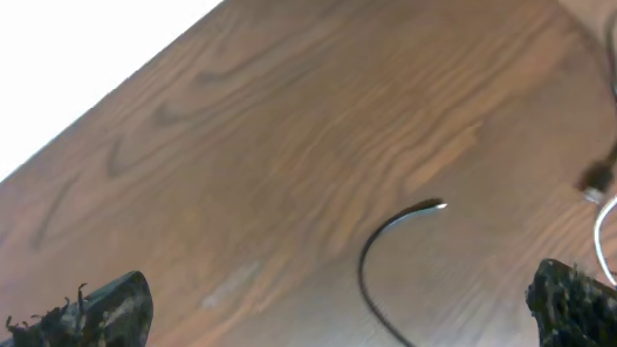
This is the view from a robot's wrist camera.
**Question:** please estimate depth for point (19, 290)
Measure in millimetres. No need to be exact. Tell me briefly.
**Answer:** About 519 mm.

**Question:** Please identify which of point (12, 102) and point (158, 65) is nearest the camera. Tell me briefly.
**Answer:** Closer: point (12, 102)

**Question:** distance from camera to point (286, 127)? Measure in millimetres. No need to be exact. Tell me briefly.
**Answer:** The camera is 472 mm from point (286, 127).

